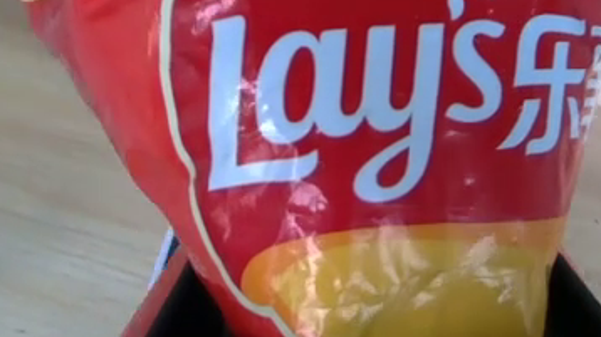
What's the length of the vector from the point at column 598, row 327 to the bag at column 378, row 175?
1.8 in
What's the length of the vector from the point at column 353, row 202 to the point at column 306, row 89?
0.6 in
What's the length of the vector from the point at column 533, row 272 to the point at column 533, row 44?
1.2 in
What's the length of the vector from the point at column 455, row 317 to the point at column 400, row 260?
0.4 in
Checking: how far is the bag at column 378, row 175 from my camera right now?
2.6 in
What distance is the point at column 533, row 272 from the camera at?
2.8 in
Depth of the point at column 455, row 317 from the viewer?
2.7 in
